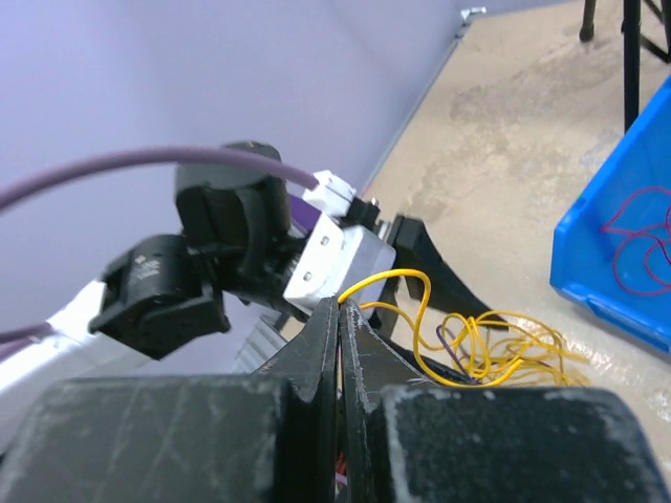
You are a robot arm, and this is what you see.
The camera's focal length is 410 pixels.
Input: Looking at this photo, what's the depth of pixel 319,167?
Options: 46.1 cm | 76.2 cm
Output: 76.2 cm
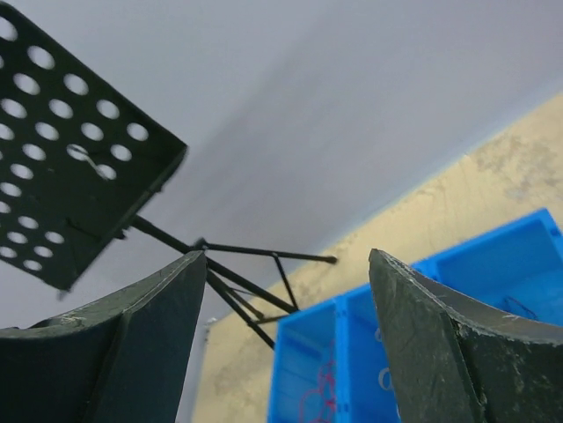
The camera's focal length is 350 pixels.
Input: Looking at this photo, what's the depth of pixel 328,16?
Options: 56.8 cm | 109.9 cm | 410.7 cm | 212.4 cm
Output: 56.8 cm
